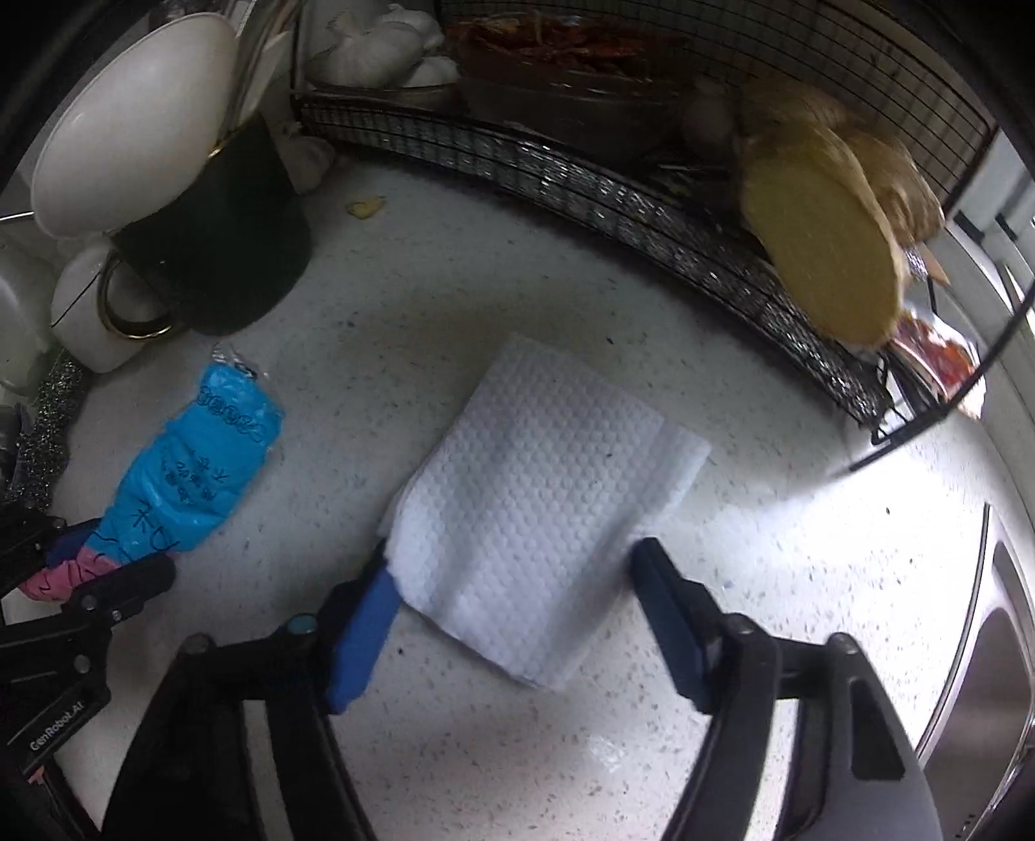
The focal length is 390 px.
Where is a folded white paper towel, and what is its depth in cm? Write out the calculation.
Location: (536, 505)
Edges: (436, 446), (624, 569)
Apparent span = sqrt((624 - 436)^2 + (569 - 446)^2) = 225 px
True span: about 6.9 cm
Distance from the camera = focal length * true span / apparent span = 390 * 6.9 / 225 = 12.0 cm
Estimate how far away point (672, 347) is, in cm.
14.5
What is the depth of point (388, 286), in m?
0.154
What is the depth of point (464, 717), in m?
0.098
